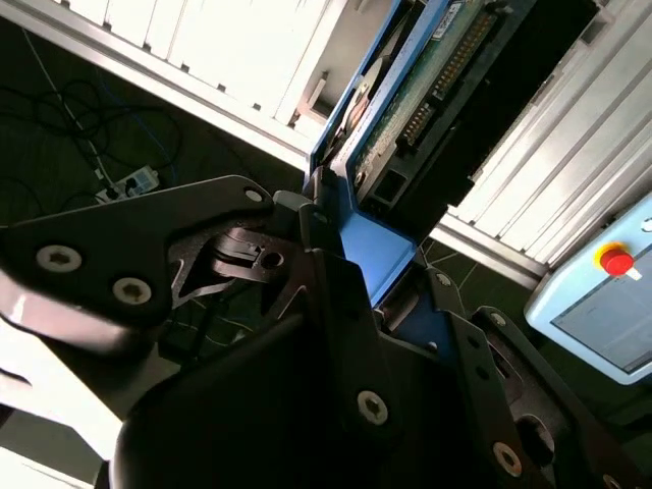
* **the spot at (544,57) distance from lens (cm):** 10.5
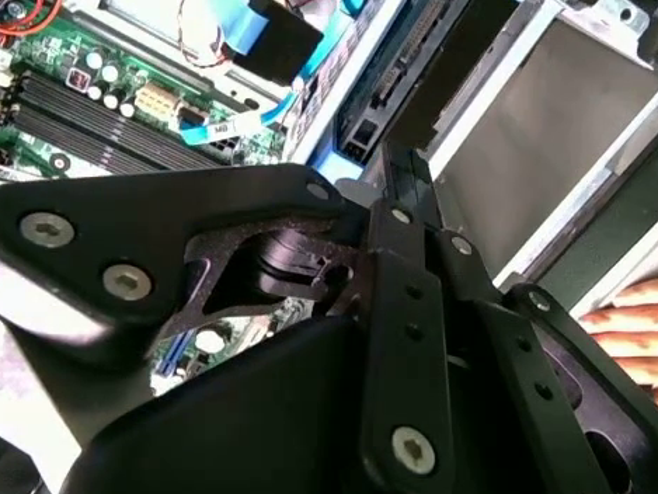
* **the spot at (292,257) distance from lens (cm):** 11.2
